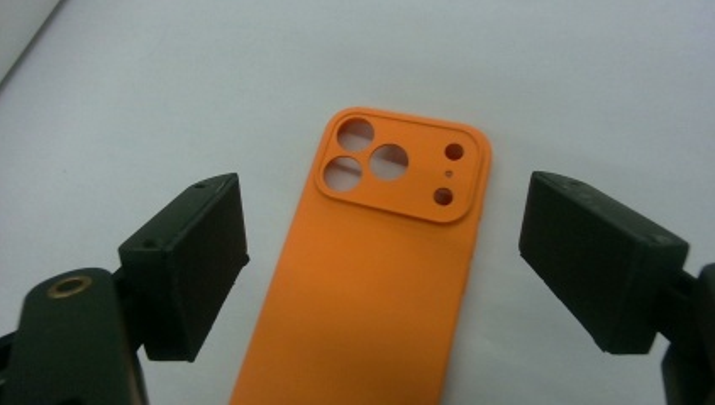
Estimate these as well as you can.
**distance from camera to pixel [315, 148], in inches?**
7.1in

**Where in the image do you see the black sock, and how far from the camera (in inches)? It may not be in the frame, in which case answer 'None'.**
None

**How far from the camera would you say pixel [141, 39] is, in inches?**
8.9in

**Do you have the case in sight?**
yes

